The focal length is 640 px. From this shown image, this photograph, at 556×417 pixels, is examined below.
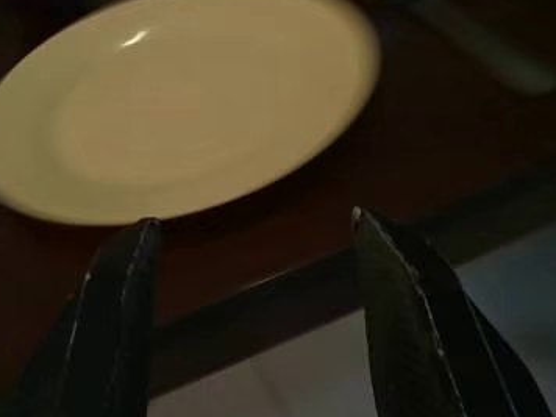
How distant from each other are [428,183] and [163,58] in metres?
0.188

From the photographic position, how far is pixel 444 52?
0.336 meters

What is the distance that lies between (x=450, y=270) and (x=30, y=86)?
1.089ft

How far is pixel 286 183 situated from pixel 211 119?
68 mm

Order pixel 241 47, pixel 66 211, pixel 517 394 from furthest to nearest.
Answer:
pixel 241 47 > pixel 66 211 > pixel 517 394

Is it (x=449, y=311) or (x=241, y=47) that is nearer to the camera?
(x=449, y=311)

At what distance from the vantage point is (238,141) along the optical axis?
0.307 m

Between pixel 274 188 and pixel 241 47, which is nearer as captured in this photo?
pixel 274 188

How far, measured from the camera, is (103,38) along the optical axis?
0.397 meters

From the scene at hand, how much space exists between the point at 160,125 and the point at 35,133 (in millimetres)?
70

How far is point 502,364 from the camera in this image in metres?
0.077

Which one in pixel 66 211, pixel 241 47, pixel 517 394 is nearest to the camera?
pixel 517 394

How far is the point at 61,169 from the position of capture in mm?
309

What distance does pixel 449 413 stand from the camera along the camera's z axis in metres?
0.075

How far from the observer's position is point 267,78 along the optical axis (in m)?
0.341

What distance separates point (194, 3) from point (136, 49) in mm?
49

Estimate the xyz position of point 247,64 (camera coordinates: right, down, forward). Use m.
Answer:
(-0.017, -0.081, 0.356)

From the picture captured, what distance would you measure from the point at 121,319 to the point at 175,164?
229mm

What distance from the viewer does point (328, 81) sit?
31.9cm

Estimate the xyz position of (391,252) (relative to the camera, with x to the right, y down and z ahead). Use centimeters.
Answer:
(1.6, 0.6, 9.5)

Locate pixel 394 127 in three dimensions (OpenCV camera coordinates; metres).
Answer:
(0.053, -0.038, 0.300)

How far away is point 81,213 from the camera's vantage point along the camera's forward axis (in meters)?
0.271

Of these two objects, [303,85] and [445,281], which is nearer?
[445,281]
